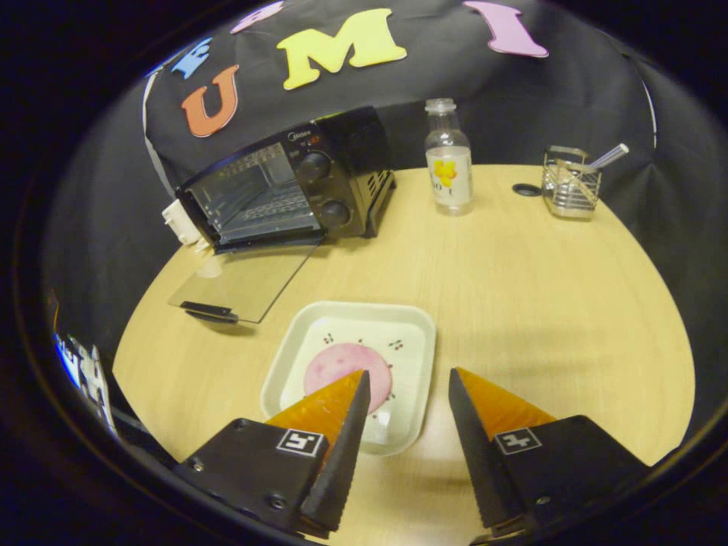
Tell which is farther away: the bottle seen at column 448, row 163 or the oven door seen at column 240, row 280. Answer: The oven door
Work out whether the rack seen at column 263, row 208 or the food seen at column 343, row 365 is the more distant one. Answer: The rack
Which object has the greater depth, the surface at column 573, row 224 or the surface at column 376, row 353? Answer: The surface at column 573, row 224
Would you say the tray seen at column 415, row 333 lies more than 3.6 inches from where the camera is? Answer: Yes
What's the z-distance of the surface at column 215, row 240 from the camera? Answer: 17.0 inches
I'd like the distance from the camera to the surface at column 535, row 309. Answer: 7.1 inches
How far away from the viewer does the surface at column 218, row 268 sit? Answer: 17.1 inches
